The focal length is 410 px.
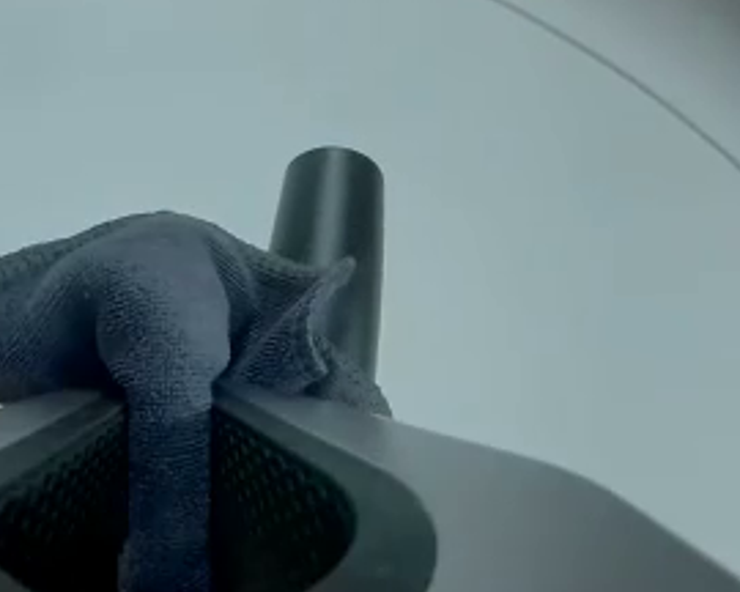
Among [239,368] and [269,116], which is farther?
[269,116]

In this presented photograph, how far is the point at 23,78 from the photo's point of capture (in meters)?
0.795

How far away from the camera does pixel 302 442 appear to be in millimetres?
84

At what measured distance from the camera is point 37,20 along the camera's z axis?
80.3 centimetres

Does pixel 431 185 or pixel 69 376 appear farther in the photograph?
pixel 431 185

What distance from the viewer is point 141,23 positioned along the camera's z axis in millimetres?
861

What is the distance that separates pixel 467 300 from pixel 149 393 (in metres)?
0.909

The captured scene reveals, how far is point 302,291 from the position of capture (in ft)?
0.365

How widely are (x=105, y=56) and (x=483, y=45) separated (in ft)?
3.398

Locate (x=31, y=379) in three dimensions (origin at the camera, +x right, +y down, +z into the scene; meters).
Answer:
(-0.085, 0.029, 0.087)

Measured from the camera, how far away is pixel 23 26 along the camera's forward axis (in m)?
0.793

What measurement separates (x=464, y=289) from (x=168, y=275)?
901mm

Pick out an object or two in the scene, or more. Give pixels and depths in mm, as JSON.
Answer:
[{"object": "black lamp", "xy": [327, 215], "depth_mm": 151}, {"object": "dark blue cloth", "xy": [94, 302], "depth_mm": 85}]

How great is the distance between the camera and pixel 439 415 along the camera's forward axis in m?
0.936

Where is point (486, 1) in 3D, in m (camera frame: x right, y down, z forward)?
(0.381, -0.739, 1.010)

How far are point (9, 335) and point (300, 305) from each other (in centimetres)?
7.9

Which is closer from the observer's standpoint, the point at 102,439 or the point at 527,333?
the point at 102,439

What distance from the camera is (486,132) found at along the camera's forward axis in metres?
0.984
